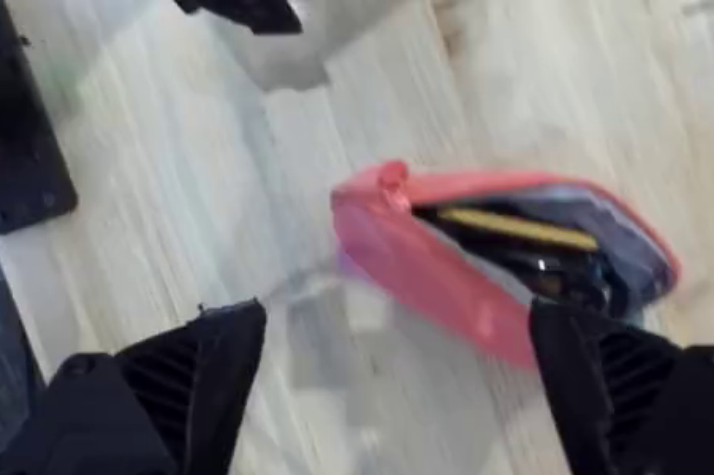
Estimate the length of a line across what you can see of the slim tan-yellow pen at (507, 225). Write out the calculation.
True size: about 10.6 cm
Edges: (443, 212), (596, 244)
Size in the image = sqrt((596 - 443)^2 + (244 - 212)^2) = 156 px
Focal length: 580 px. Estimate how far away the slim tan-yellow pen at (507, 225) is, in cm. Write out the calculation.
Distance = focal length * true size / size in the image = 580 * 10.6 / 156 = 39.4 cm
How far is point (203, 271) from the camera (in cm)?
42.6
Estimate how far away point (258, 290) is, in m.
0.427
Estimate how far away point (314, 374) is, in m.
0.432
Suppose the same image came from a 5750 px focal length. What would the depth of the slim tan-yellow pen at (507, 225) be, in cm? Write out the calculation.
Distance = focal length * true size / size in the image = 5750 * 10.6 / 156 = 390.7 cm
